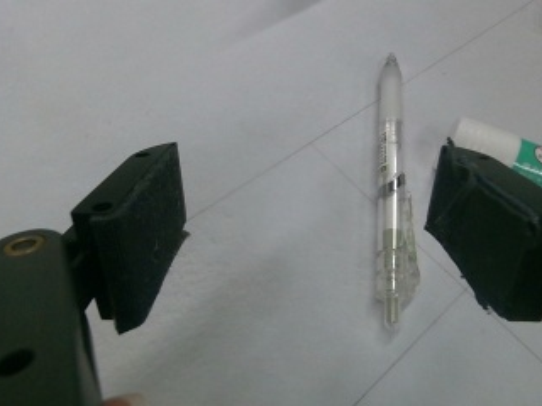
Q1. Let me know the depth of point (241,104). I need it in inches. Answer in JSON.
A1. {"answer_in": 7.4}

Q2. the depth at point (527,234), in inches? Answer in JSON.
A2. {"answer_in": 2.8}

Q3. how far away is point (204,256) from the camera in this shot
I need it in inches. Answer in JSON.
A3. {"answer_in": 5.7}

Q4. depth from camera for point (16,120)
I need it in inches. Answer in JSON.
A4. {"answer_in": 7.0}

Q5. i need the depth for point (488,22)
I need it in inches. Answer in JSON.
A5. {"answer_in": 8.9}

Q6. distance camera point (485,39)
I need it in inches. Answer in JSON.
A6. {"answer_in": 8.6}

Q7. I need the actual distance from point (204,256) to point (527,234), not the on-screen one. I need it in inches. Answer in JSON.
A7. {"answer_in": 4.2}

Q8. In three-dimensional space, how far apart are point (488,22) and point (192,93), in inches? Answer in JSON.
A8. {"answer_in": 7.5}

